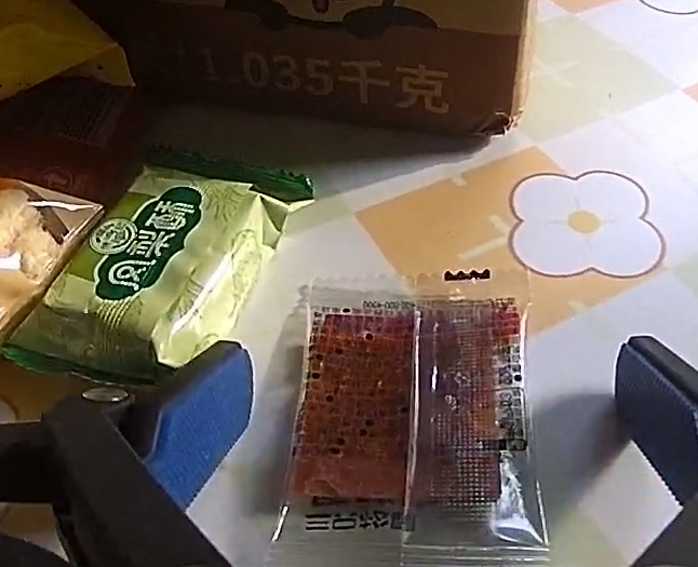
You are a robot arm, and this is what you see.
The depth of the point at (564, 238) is 19 cm.
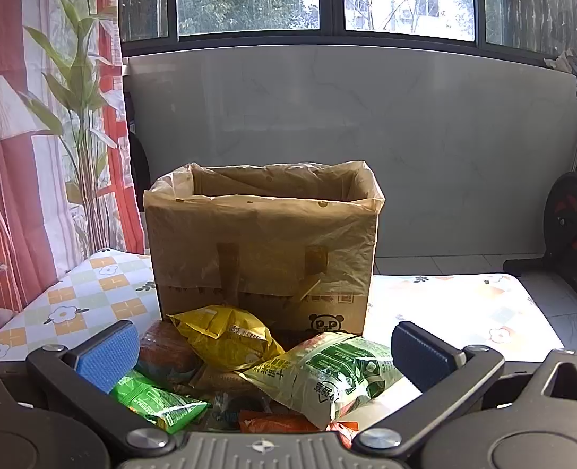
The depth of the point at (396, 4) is 158 cm.
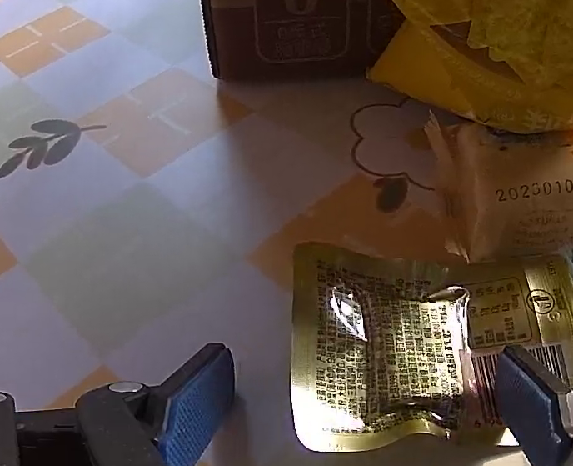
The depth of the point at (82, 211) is 22 cm.
